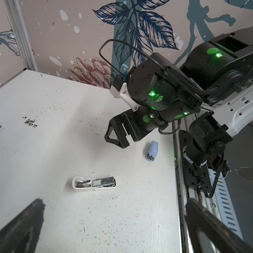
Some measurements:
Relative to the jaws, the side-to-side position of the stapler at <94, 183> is 4.5 cm left.
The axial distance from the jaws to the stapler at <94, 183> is 19.4 cm.
